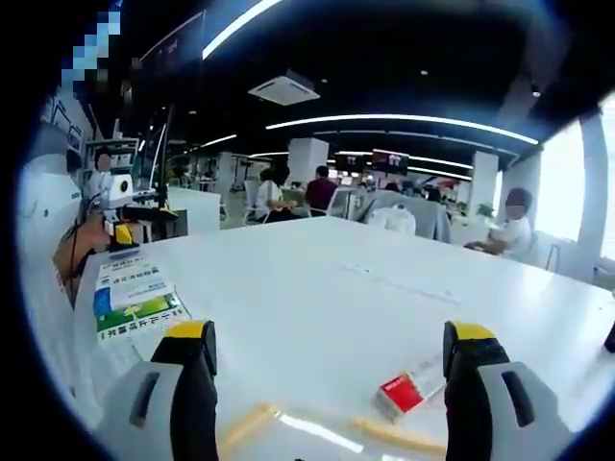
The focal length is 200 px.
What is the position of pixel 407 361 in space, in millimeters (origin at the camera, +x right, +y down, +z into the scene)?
(101, 160, 205)

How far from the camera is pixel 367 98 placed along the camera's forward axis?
119.94 inches

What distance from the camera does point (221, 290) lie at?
12.41 inches

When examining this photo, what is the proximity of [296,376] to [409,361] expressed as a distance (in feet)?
0.459

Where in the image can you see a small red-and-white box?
(408, 389)

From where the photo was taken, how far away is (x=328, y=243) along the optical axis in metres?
0.676

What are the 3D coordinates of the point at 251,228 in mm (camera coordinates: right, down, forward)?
(-297, -23, 758)

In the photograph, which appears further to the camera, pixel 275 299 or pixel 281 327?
pixel 275 299

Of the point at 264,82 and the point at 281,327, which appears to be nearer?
the point at 281,327

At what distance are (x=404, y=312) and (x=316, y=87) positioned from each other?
12.104 feet

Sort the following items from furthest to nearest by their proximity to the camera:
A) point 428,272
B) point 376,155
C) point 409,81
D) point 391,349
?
point 376,155, point 409,81, point 428,272, point 391,349

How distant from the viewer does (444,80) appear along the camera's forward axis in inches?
75.49

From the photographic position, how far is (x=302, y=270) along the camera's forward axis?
1.472 feet

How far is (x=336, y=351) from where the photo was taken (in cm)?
22.2

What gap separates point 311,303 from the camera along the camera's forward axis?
32.8 centimetres

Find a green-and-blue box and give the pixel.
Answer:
(135, 301)

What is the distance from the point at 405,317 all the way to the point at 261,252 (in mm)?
388

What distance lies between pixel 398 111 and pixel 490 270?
3.836 meters

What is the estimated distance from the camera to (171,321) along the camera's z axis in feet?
0.480
